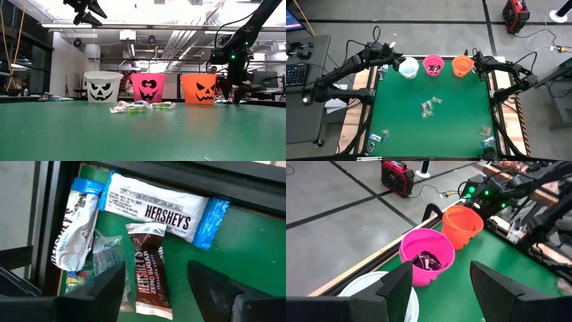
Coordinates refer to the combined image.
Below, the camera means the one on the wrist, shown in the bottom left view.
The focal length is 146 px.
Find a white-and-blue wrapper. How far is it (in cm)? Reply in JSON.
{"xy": [76, 228], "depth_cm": 12.4}
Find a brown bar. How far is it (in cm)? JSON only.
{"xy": [150, 274], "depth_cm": 11.2}
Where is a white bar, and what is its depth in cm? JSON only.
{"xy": [153, 208], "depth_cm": 10.2}
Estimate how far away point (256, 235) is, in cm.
9.6
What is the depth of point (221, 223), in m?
0.100
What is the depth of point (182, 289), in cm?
11.7
